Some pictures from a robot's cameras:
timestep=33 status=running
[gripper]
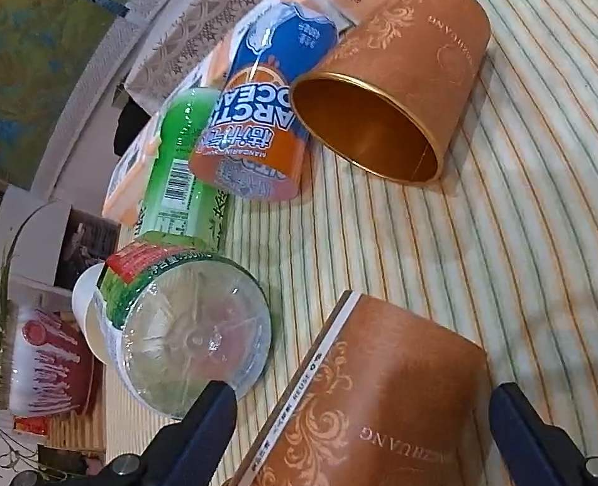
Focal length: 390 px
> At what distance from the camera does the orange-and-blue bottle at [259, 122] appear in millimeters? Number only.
197
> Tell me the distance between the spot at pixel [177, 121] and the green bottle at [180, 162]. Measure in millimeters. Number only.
36
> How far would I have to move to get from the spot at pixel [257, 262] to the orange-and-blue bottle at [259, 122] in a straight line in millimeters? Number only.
86
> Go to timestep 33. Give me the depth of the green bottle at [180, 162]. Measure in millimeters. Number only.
258
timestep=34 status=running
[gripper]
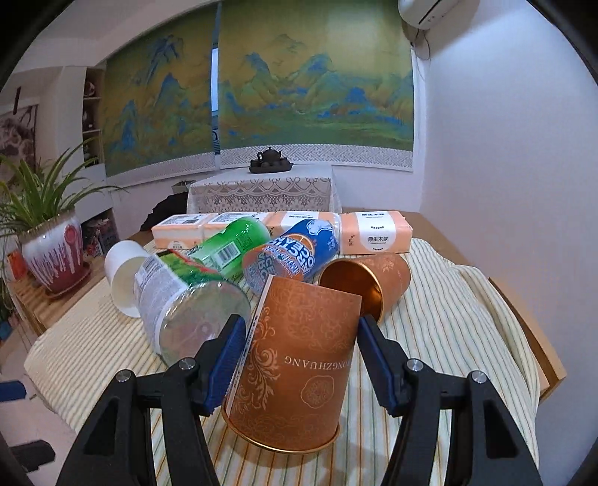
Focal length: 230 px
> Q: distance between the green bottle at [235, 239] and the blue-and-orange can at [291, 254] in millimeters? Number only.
84
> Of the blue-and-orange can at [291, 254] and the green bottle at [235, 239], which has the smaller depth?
blue-and-orange can
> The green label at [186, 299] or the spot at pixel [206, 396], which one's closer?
spot at pixel [206, 396]
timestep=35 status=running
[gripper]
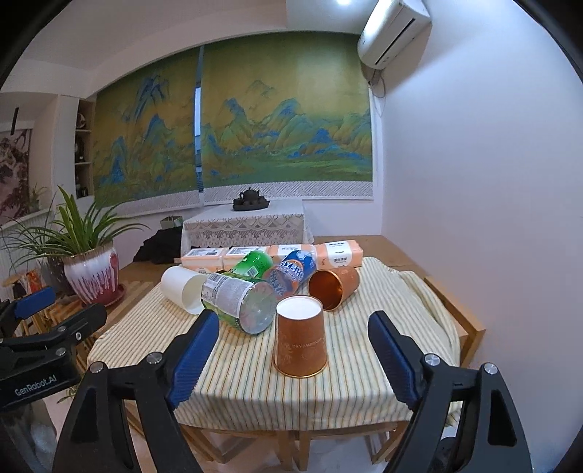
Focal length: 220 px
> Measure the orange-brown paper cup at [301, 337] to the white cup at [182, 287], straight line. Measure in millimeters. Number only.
225
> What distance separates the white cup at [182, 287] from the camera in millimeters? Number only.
341
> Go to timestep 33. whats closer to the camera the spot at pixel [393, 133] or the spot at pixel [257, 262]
spot at pixel [393, 133]
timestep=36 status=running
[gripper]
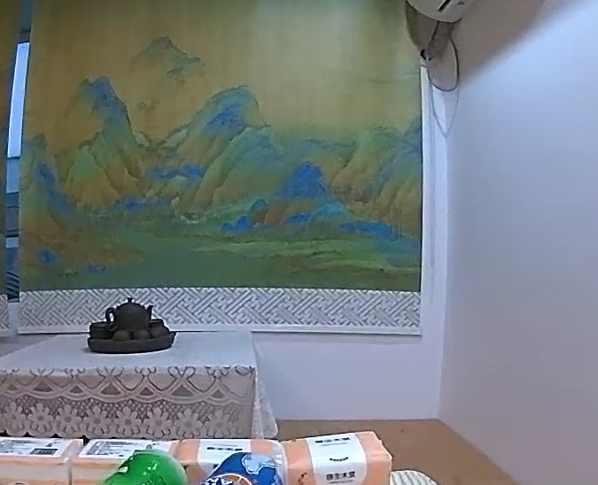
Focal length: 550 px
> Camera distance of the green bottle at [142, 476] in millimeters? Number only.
428
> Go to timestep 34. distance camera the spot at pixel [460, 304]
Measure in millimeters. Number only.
223
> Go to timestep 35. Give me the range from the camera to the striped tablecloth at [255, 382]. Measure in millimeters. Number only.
235
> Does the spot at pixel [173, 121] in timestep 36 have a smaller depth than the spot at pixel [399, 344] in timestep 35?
no
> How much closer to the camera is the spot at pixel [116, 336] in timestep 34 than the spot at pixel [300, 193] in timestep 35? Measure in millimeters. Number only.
1644
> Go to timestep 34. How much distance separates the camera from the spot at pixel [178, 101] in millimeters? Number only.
1367
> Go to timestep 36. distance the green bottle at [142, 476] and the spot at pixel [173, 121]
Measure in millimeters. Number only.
1633
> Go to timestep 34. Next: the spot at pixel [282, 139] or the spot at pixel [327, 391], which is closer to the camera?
spot at pixel [327, 391]
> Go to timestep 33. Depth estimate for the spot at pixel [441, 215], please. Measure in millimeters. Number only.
159
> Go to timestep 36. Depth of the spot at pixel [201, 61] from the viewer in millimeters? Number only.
1915
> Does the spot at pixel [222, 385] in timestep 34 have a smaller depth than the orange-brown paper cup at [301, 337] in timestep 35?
yes
